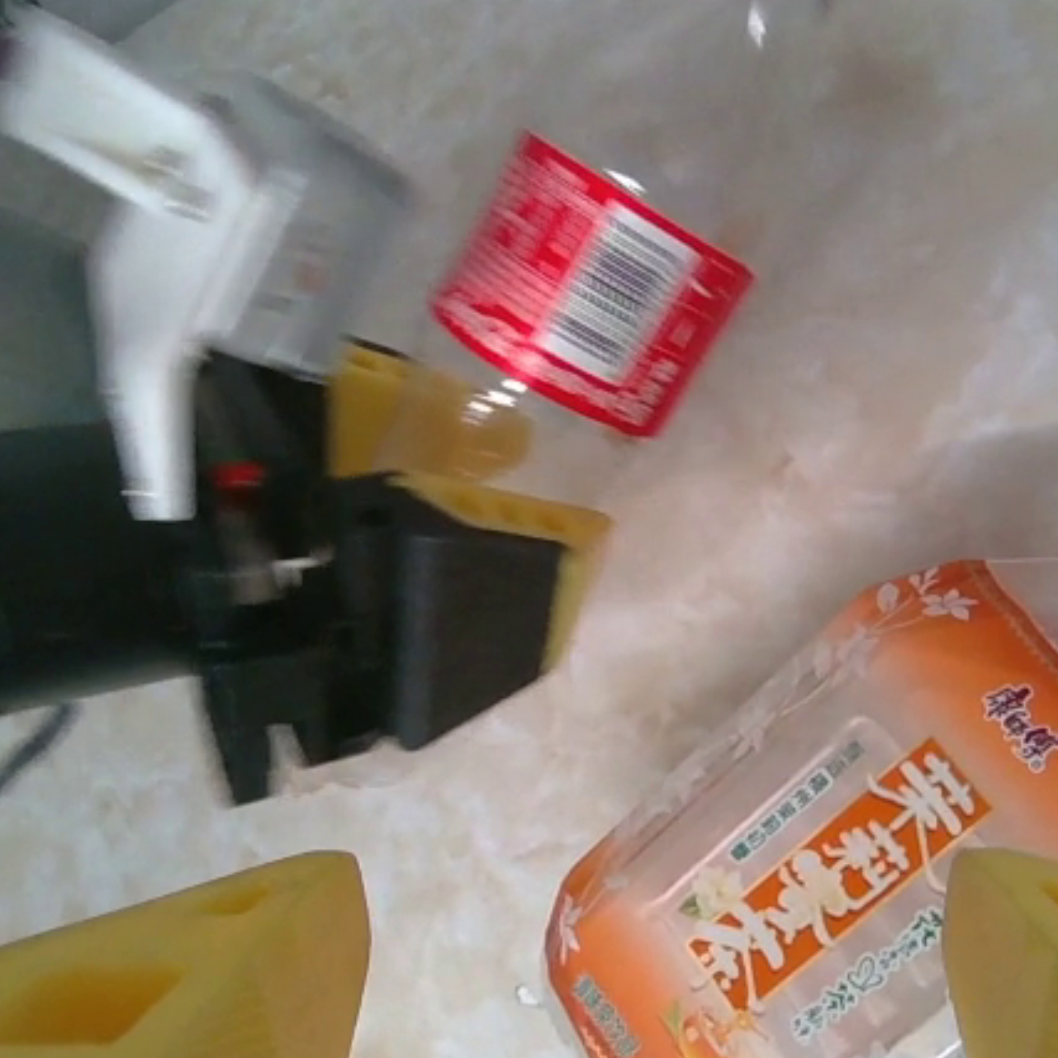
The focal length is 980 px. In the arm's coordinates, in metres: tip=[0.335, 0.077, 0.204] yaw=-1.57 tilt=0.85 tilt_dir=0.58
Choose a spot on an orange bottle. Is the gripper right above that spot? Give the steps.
Orange bottle: at (922, 843)
Where the gripper would land: (961, 826)
Offset right in the picture ≈ -0.008 m
Offset up in the picture ≈ -0.003 m
Picture right, in the arm's axes = (cos(yaw), sin(yaw)) = (cos(-1.57), sin(-1.57)) = (0.001, -1.000)
Picture up, in the arm's axes = (-sin(yaw), cos(yaw)) = (1.000, 0.001)
Move = offset right × picture right + offset up × picture up = -0.008 × (0.001, -1.000) + (-0.003) × (1.000, 0.001) = (-0.003, 0.008) m
New position = tip + move = (0.335, 0.077) + (-0.003, 0.008) = (0.332, 0.085) m
Distance to move = √((-0.003)² + 0.008²) = 0.009 m
Lined up (within 0.02 m)? 0.009 < 0.02, so yes
